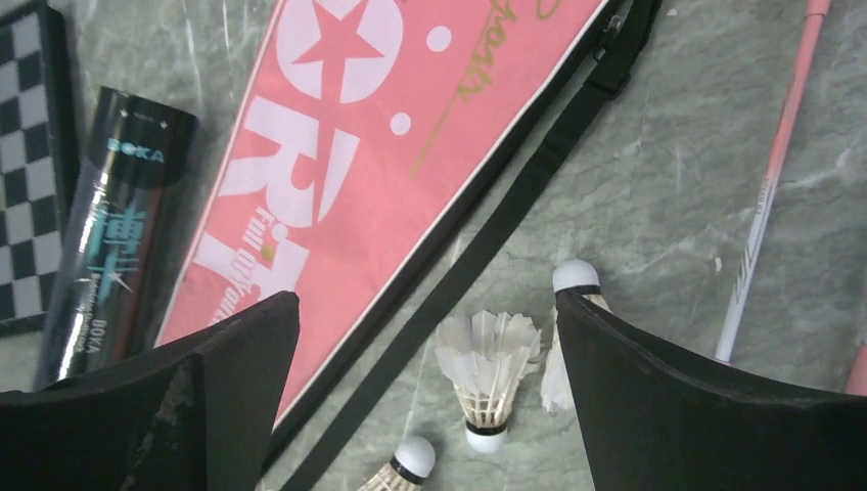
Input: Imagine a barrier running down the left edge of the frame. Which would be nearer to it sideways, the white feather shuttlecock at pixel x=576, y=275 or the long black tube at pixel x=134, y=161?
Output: the long black tube
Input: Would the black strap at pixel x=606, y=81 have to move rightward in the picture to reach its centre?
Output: no
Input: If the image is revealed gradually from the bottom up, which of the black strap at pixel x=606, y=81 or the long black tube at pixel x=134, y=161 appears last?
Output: the black strap
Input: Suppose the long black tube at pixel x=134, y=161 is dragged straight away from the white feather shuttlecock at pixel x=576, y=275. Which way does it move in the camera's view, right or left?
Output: left
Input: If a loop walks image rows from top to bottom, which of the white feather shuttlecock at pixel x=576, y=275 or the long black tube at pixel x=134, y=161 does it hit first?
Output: the long black tube
